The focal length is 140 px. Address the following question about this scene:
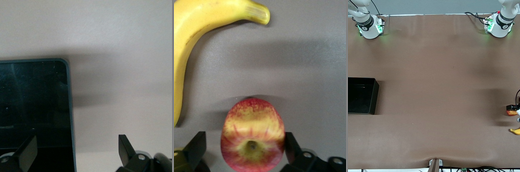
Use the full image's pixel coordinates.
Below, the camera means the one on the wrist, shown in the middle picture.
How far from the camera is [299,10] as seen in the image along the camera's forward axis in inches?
6.39

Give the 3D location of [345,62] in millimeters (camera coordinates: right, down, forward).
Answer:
(106, -29, 177)

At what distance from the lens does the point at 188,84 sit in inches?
6.92

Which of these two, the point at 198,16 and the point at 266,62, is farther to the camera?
the point at 266,62

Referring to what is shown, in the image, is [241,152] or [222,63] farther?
[222,63]

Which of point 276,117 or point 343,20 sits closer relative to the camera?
point 276,117

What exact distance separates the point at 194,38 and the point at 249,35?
0.062 metres

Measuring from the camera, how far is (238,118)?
0.128 metres

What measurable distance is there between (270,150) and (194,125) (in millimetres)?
116

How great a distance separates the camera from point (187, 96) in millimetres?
179

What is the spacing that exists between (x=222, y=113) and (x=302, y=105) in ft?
0.352

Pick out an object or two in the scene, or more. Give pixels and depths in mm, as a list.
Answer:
- apple [253, 140]: 126 mm
- banana [181, 60]: 143 mm

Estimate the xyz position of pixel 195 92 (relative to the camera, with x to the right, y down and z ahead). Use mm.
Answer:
(-85, 8, 178)

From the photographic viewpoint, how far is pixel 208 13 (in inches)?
5.14

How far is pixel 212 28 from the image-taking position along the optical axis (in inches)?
5.76

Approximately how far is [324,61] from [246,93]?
0.105m

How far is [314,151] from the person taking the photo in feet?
0.663

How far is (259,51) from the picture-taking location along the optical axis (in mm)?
170
